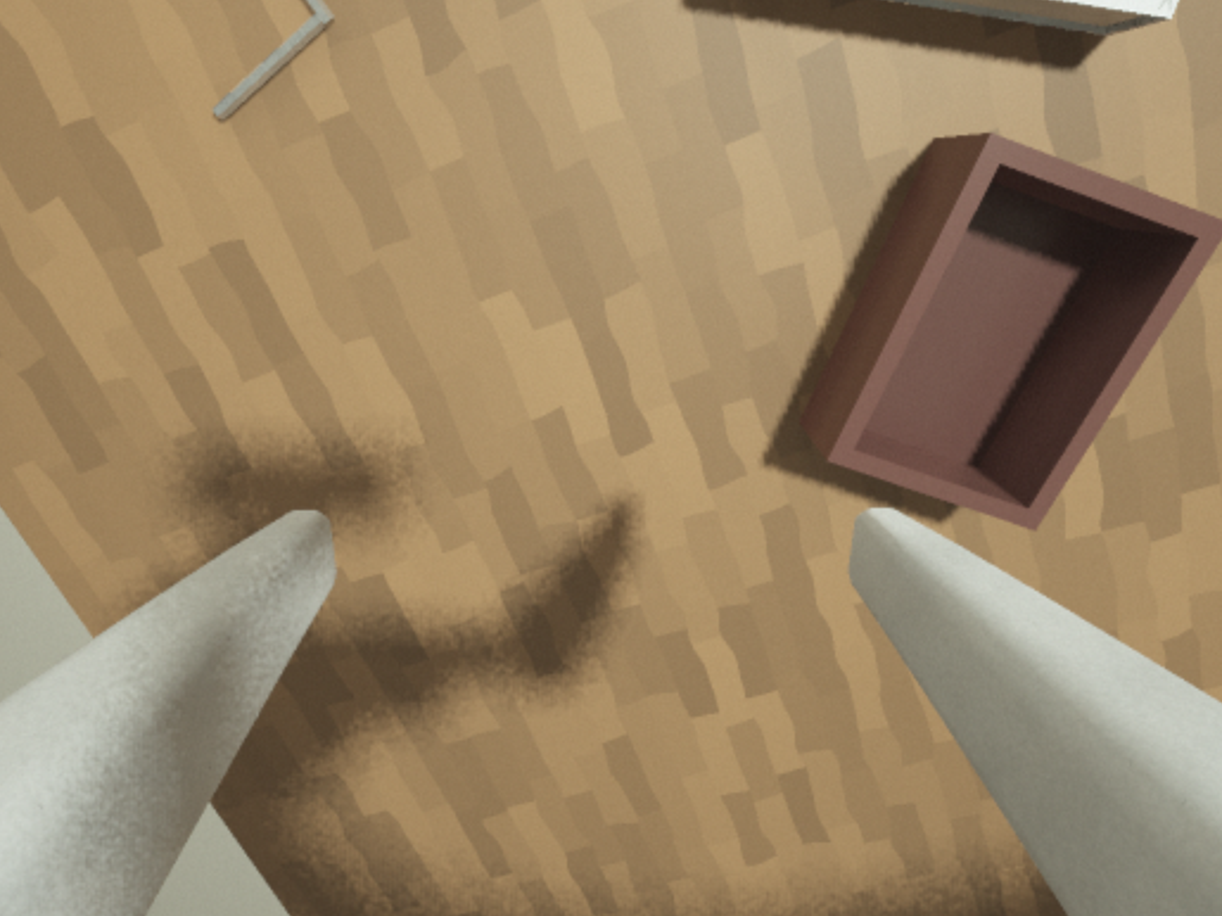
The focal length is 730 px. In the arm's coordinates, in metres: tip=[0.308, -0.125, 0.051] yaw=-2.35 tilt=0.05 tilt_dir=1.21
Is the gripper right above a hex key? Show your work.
Hex key: pixel (285, 48)
Spot straight below the gripper: (601, 378)
Gap right in the image ~ -0.098 m
Gap up in the image ~ 0.105 m
Image right, in the arm's axes = (cos(yaw), sin(yaw)) = (cos(-2.35), sin(-2.35)) = (-0.703, -0.711)
Image up, in the arm's axes = (-sin(yaw), cos(yaw)) = (0.711, -0.703)
Move = gap right * image right + gap up * image up = -0.098 * (-0.703, -0.711) + 0.105 * (0.711, -0.703) = (0.144, -0.004) m
Target = tip + move = (0.308, -0.125) + (0.144, -0.004) = (0.452, -0.129) m
Distance to move = sqrt(0.144**2 + (-0.004)**2) = 0.144 m
Lined up (within 0.02 m)? 0.144 >= 0.02, so no
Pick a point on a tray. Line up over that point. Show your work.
Tray: pixel (1002, 326)
Spot straight below the gripper: (601, 378)
Gap right in the image ~ 0.135 m
Gap up in the image ~ 0.020 m
Image right, in the arm's axes = (cos(yaw), sin(yaw)) = (cos(-2.35), sin(-2.35)) = (-0.703, -0.711)
Image up, in the arm's axes = (-sin(yaw), cos(yaw)) = (0.711, -0.703)
Move = gap right * image right + gap up * image up = 0.135 * (-0.703, -0.711) + 0.020 * (0.711, -0.703) = (-0.081, -0.110) m
Target = tip + move = (0.308, -0.125) + (-0.081, -0.110) = (0.227, -0.235) m
Distance to move = sqrt((-0.081)**2 + (-0.110)**2) = 0.137 m
Lined up to begin with (within 0.02 m)? 0.137 >= 0.02, so no
